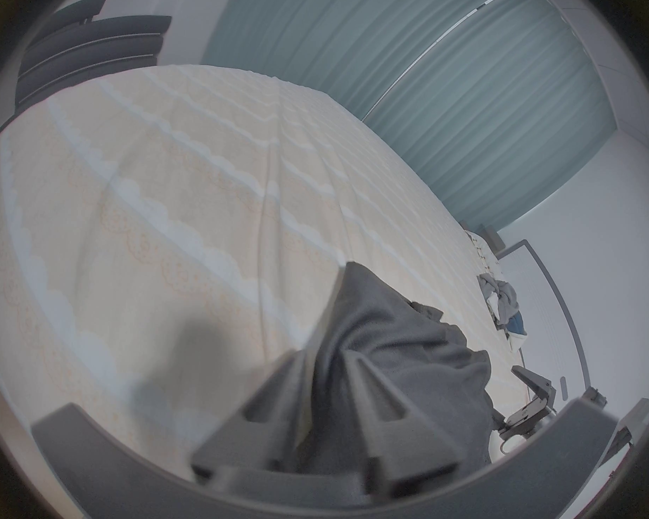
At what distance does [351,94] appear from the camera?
1.056m

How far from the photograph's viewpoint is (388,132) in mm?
1193

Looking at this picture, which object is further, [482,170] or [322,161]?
[482,170]

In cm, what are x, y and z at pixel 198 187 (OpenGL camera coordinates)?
(-8.9, 5.1, -10.9)

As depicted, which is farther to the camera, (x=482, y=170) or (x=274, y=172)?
(x=482, y=170)

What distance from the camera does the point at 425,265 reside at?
289 mm

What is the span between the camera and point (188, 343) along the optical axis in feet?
0.220

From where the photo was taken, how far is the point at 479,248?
3.742 ft

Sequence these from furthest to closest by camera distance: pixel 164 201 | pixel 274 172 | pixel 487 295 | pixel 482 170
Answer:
pixel 482 170 > pixel 487 295 > pixel 274 172 > pixel 164 201

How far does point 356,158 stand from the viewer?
1.185 ft

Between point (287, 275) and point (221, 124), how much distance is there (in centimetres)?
19.1

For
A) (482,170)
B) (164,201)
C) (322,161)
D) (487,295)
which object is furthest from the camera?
(482,170)

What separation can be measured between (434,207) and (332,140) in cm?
62.2

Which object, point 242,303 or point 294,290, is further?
point 294,290

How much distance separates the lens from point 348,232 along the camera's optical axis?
190mm

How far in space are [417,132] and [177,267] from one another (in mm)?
1637

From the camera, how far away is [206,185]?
0.371 ft

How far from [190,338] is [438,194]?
1.836 meters

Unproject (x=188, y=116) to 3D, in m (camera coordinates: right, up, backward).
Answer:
(-0.145, 0.153, -0.135)

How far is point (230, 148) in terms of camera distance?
0.148 metres

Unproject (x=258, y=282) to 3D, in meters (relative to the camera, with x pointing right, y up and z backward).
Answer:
(-0.039, -0.014, -0.104)

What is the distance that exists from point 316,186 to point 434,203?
2.782 feet

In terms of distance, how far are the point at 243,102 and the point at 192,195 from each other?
237 millimetres
